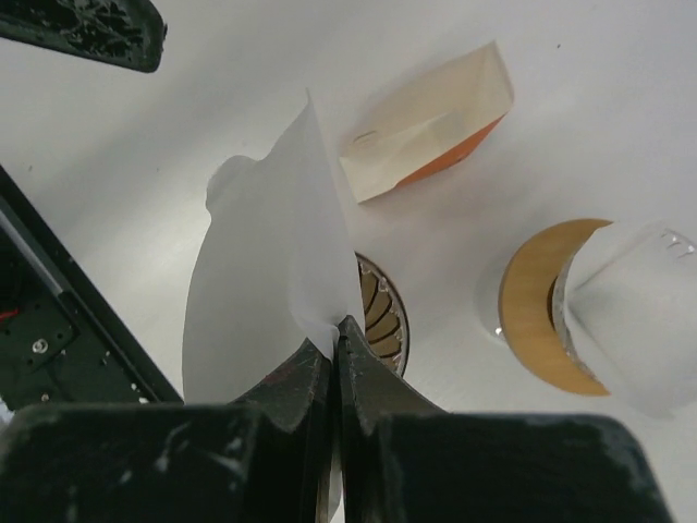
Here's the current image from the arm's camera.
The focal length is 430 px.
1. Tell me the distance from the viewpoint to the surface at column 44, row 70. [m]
It's roughly 0.467 m from the lens.
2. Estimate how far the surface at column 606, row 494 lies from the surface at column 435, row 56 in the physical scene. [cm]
roughly 48.8 cm
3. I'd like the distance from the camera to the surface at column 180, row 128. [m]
Maybe 0.456 m.
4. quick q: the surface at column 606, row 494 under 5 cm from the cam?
Yes
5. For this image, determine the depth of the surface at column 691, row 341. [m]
Close to 0.226 m.
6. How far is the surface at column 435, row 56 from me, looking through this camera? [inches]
About 17.7 in from the camera.
